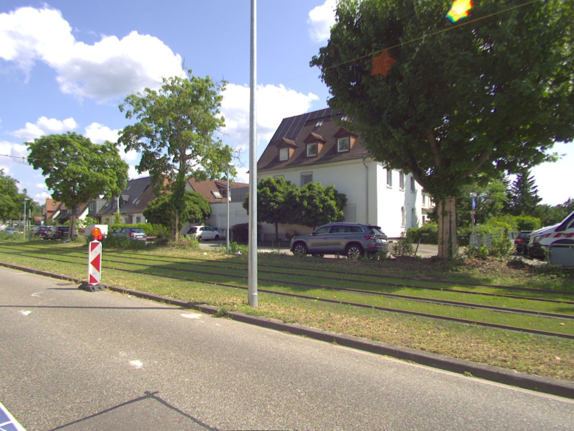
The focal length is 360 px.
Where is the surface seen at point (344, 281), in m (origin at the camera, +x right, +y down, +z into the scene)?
(1.90, 2.16, 12.18)

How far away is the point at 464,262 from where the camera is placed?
43.4 ft

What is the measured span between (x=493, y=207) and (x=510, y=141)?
119ft

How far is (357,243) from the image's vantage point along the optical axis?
15.5 m

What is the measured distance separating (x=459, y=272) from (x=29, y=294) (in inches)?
519

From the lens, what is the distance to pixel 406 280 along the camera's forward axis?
39.5 ft

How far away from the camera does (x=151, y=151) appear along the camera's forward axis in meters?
26.1

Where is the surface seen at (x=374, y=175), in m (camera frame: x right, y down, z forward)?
(6.42, -2.84, 27.05)

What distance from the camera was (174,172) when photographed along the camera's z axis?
87.3 ft

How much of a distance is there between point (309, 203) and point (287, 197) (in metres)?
3.22

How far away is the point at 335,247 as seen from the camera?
16.0 m

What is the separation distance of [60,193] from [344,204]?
27.5 m

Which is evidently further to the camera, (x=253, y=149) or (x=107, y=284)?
(x=107, y=284)

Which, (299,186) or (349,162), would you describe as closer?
(349,162)

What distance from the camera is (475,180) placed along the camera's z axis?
1396 cm

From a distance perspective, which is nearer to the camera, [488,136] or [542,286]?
[542,286]

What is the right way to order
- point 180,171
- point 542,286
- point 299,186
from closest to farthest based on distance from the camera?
point 542,286
point 180,171
point 299,186

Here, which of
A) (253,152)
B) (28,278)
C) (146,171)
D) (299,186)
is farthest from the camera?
(299,186)

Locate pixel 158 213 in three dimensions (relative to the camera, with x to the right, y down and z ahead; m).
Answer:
(-13.60, -0.20, 36.73)

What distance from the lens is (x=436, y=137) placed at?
43.7ft

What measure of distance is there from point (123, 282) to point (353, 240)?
9327 mm

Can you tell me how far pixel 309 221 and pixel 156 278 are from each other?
14570mm

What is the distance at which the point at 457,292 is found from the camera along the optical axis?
1011 cm
